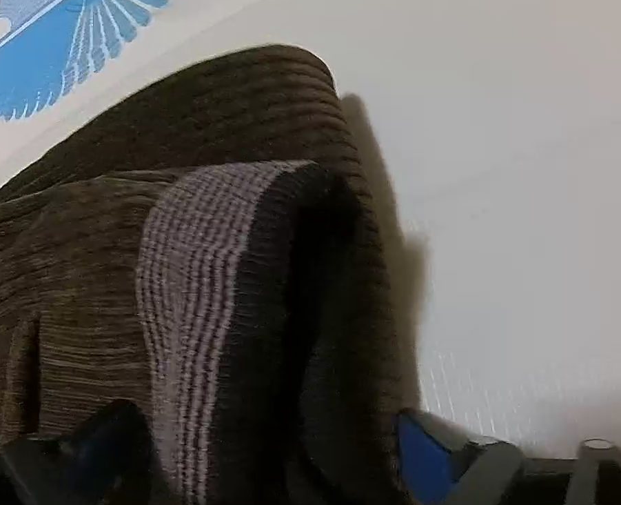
Say the depth of pixel x=271, y=68. I need it in cm. Tell me briefly.
Answer:
Maybe 17.1 cm.
Range to pixel x=433, y=389? I need it in cm. Tell me briefly.
Answer:
It's roughly 16.5 cm from the lens.
Pixel x=520, y=201 — depth? I need it in cm. Tell me briefly.
Answer:
17.8 cm, roughly.
Okay, pixel x=509, y=57 versus pixel x=461, y=494: which one's closer to the camera? Tell me briefly.
Answer:
Pixel x=461, y=494, by the look of it.
Depth estimate for pixel x=409, y=184, please. I need it in cm. Tell me briefly.
Answer:
It's roughly 19.8 cm from the lens.
